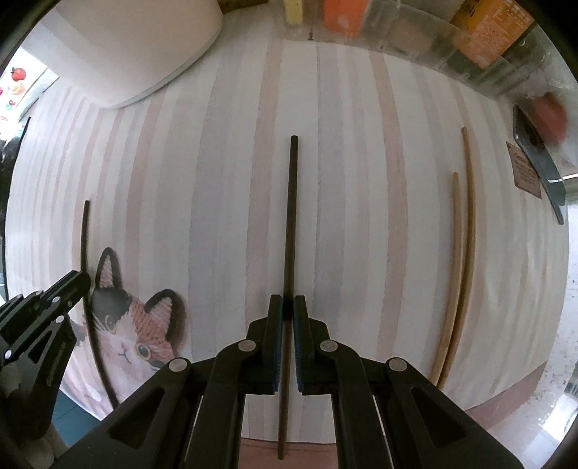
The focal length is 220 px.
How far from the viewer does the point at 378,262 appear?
0.145m

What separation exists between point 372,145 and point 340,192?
45 millimetres

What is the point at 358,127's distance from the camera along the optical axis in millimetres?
143

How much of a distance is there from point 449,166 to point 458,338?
0.146 meters

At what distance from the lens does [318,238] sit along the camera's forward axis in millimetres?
146

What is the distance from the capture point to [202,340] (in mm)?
151

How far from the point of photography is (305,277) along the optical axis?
0.147m

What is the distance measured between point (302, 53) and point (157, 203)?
0.588 feet

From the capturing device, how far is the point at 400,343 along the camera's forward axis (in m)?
0.144

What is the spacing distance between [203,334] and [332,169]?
6.10 inches

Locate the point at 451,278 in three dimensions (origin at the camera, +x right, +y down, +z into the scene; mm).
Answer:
(131, 29, 140)

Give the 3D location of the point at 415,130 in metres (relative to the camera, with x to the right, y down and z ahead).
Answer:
(0.103, -0.090, 0.140)

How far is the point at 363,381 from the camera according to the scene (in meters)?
0.055

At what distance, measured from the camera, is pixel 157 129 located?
0.491 ft
